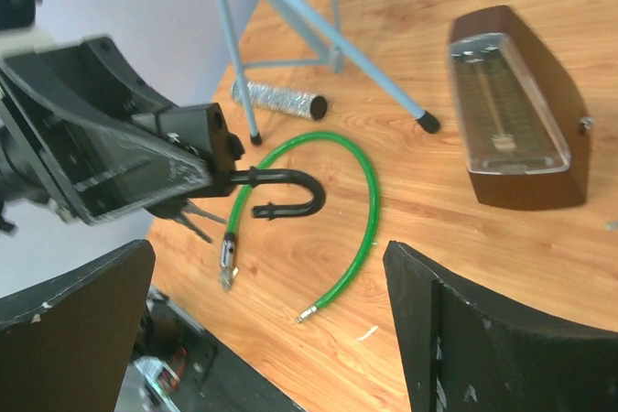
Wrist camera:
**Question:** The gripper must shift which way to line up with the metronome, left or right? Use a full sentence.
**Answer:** With the gripper as reference, the metronome sits to the right.

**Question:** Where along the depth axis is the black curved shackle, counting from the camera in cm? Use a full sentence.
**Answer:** The camera is separated from the black curved shackle by 22.0 cm.

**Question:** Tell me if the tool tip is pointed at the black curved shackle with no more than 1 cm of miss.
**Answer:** No

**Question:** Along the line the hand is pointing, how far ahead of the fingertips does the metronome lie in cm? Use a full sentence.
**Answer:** Counting only the direction the gripper points, the metronome is ahead of the jaw tips by 15.3 cm.

